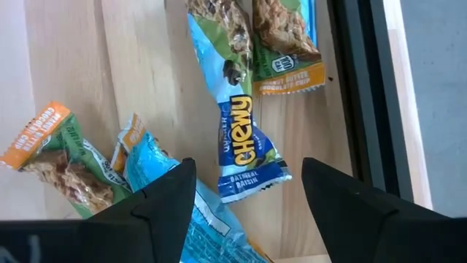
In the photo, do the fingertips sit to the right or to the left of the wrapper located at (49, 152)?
Right.
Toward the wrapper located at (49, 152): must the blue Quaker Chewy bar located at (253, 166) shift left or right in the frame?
Left.
